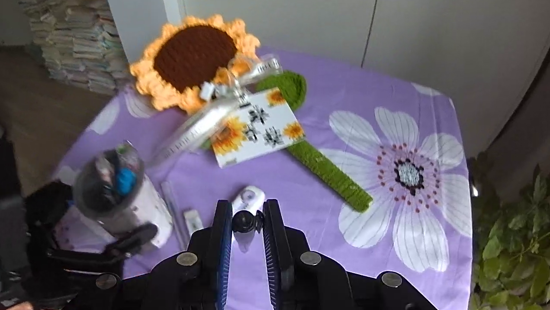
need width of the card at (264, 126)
about 10.4 centimetres
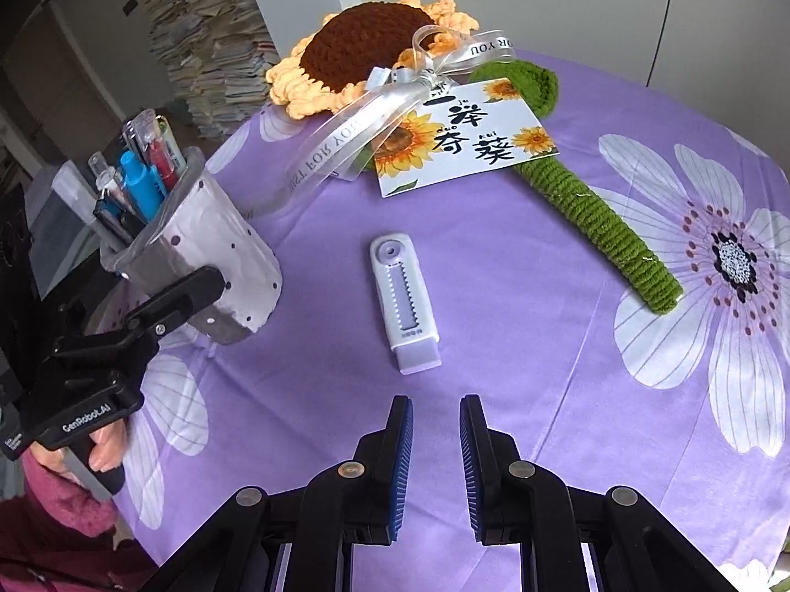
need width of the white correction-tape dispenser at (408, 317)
about 2.4 centimetres
